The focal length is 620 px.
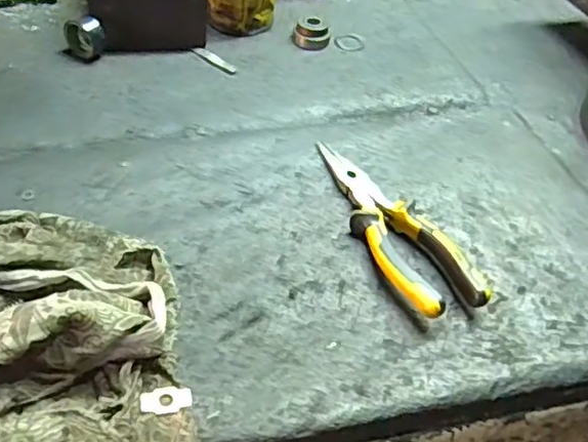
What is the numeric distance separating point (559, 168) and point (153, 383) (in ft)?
1.331

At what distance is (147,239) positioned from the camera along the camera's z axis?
0.465 meters

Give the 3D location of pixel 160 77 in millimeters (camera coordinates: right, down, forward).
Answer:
(-136, -145, 605)

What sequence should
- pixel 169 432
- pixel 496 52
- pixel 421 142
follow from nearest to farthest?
pixel 169 432, pixel 421 142, pixel 496 52

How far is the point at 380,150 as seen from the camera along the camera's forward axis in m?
0.574

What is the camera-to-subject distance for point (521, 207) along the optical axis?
535mm

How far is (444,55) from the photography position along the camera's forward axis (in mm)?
696

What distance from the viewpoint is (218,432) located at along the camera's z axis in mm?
372

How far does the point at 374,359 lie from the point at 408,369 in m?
0.022

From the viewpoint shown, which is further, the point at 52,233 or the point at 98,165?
the point at 98,165

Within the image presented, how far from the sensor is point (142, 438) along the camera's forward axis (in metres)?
0.361

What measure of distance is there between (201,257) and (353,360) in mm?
134

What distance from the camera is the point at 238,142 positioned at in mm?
554

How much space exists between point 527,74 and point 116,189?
45.9cm

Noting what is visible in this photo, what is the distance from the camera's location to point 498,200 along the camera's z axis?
1.763 feet

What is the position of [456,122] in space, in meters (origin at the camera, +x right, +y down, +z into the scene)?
(0.155, -0.097, 0.615)

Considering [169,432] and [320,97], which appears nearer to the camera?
[169,432]

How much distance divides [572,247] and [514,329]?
0.103m

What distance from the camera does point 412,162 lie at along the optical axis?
56.5 cm

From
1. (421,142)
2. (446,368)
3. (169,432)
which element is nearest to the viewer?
(169,432)

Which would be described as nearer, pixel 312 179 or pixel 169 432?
pixel 169 432

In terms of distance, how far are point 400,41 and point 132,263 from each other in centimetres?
42.2

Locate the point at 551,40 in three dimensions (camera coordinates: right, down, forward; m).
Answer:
(0.298, -0.213, 0.746)
